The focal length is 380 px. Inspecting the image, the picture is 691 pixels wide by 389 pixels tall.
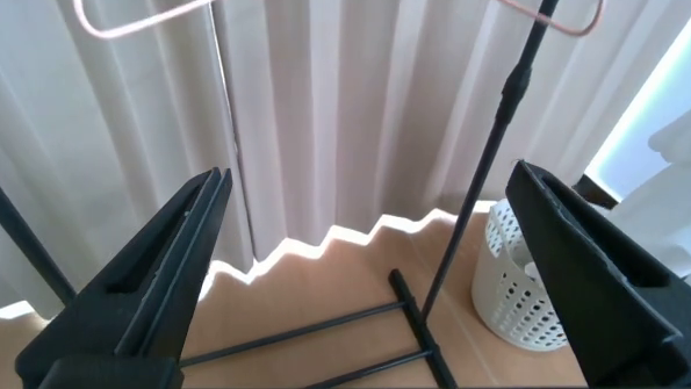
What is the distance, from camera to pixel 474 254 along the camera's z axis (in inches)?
55.10

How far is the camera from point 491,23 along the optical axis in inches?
36.94

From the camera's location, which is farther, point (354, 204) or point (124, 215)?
point (354, 204)

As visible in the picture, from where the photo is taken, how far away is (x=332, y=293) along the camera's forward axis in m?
1.256

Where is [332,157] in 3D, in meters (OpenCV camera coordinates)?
(-0.038, -0.111, 1.122)

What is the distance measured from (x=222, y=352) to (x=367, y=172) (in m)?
0.681

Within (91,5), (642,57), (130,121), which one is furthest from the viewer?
(642,57)

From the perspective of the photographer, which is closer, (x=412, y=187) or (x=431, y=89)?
(x=431, y=89)

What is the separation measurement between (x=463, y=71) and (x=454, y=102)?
9.5 cm

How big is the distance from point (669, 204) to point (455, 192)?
85.4cm

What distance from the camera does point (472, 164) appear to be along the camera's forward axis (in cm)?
130.3

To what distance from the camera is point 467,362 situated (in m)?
1.119

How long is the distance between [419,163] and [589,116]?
0.645m

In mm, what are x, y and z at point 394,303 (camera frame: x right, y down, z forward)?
(158, 353, 1228)

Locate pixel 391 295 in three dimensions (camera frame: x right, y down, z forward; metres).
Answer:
(0.154, 0.336, 1.264)

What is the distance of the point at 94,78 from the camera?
2.444 feet

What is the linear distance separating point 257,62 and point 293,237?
0.660 meters

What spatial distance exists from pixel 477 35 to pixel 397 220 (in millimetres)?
730

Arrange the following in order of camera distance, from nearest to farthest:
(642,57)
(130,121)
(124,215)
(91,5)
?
(91,5), (130,121), (124,215), (642,57)

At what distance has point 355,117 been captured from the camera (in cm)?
104.4

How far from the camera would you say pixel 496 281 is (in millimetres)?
1042

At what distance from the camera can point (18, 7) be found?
632 mm

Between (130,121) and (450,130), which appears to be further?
(450,130)
